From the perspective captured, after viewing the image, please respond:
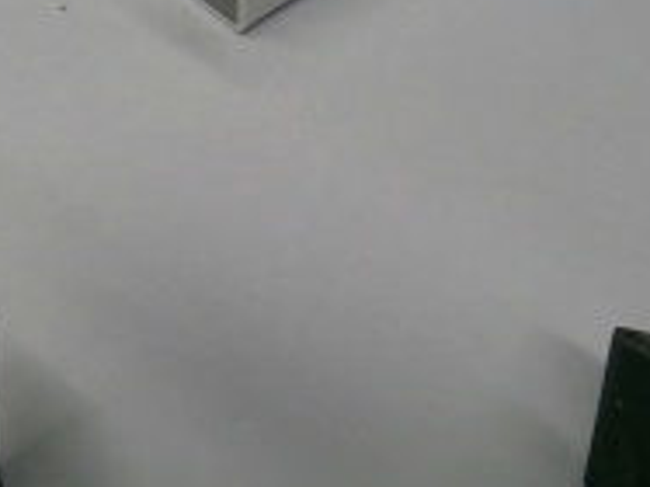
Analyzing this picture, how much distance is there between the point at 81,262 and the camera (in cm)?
11.4

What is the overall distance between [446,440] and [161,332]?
0.04 meters

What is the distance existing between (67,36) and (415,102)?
0.214ft

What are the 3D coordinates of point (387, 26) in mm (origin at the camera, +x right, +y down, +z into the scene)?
(11, -41, 149)

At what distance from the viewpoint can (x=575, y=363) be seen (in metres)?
0.11

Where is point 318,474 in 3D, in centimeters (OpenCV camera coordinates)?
(-0.1, 3.1, 10.0)

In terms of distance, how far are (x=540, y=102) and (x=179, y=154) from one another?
0.211 feet

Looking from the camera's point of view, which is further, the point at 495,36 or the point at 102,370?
the point at 495,36

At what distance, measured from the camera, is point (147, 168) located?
0.12m

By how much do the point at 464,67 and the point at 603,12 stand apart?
0.03 m

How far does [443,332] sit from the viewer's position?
0.375ft

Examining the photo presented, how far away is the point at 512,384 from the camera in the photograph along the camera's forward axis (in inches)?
4.38

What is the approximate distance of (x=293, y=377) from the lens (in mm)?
108

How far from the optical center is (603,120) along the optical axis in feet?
0.46

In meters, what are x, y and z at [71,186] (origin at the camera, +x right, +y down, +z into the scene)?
(-0.042, -0.010, 0.122)

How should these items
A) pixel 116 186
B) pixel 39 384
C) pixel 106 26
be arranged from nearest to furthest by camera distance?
1. pixel 39 384
2. pixel 116 186
3. pixel 106 26

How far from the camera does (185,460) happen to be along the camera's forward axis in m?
0.10

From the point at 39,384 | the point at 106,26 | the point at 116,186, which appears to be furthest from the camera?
the point at 106,26

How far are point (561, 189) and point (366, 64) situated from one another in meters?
0.04

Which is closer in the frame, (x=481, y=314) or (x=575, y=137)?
(x=481, y=314)

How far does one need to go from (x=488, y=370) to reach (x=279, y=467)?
0.03m

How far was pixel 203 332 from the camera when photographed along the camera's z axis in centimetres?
11.0

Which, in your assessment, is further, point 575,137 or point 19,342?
point 575,137
